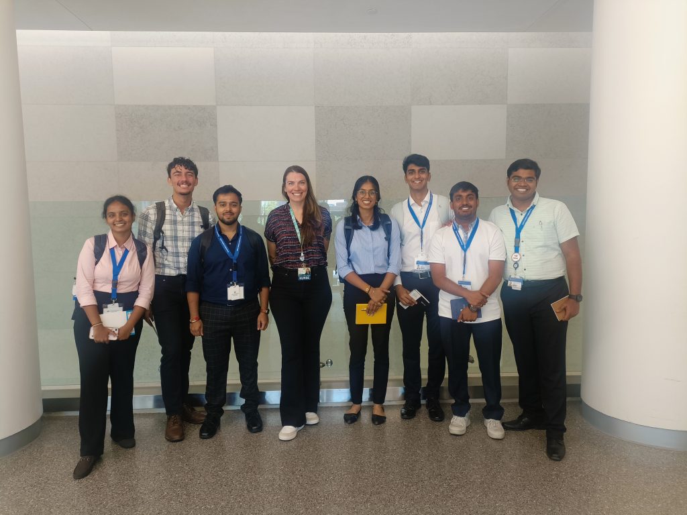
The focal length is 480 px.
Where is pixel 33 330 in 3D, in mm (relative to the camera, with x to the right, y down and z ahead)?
(-2264, 531, 3484)

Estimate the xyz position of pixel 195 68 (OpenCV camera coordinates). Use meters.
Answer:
(-1.62, -2.07, 5.23)

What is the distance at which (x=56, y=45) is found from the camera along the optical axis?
16.8 ft

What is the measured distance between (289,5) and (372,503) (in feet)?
13.1

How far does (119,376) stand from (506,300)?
2.75 m

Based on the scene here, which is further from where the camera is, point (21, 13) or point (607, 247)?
point (21, 13)

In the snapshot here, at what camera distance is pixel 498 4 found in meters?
4.29

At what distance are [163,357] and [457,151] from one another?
3.81 m

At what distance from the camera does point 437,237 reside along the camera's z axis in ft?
11.3

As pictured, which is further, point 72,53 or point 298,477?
point 72,53

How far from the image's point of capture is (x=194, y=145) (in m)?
5.31

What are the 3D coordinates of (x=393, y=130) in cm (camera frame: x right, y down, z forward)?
(56, -144, 540)

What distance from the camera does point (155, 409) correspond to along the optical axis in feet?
13.3

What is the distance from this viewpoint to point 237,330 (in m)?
3.48

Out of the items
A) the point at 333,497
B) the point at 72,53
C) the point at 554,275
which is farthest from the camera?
the point at 72,53

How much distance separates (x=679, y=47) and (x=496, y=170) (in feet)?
8.14

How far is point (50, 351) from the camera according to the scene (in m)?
4.00

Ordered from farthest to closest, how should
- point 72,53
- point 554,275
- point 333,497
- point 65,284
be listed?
1. point 72,53
2. point 65,284
3. point 554,275
4. point 333,497

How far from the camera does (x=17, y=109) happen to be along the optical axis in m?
3.34

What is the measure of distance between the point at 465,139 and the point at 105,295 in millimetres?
4089

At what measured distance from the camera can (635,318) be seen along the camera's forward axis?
3311mm

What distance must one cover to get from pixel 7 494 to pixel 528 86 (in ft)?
19.3

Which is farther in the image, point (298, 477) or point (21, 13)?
point (21, 13)
